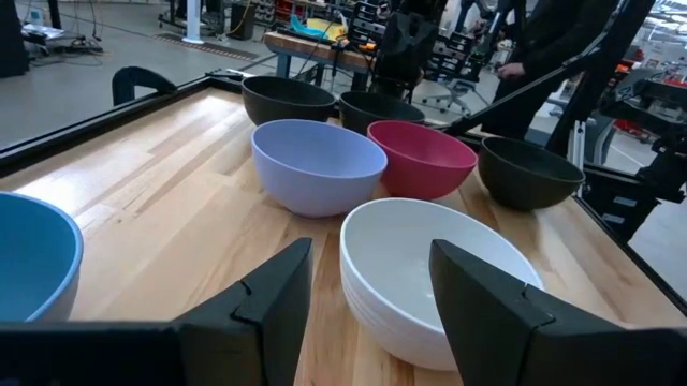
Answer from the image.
[request] Which way is the white bowl near [392, 226] from the gripper, left or right? Reply in plain English.
[reply] Pretty sure it's right.
[request] Left/right offset of the red-pink bowl near [419, 166] with respect to the end effector? (in cm) No need to be exact. Reply in plain English.
[reply] For the red-pink bowl near [419, 166]: 8 cm to the right.
[request] I need the approach-axis distance from the fingertips to the black bowl near [287, 106]. (in cm) No need to be exact. Reply in plain English.
[reply] Approximately 42 cm.
[request] In the approach direction, what's the distance between the fingertips and the lavender bowl near [320, 164]? (in cm) No need to be exact. Reply in plain English.
[reply] 34 cm forward.
[request] Where does the black bowl near [287, 106] sit laterally compared with the fingertips? (in cm) No need to be exact. Reply in plain English.
[reply] It comes to 10 cm to the left.
